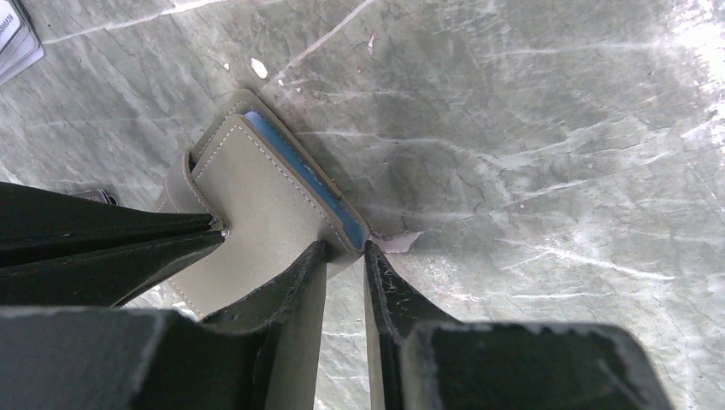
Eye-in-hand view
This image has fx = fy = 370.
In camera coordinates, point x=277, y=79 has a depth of 14.1 centimetres.
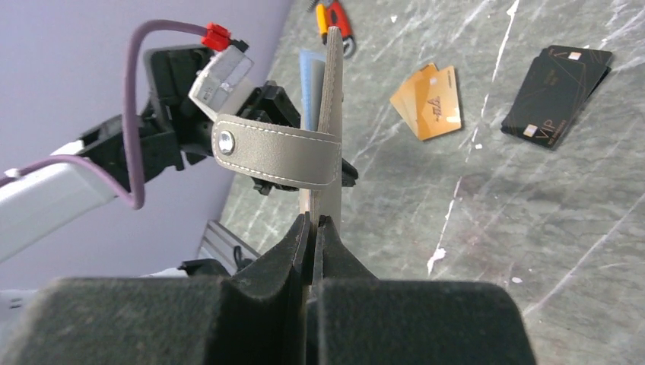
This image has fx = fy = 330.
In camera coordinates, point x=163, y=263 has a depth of 72.4 centimetres.
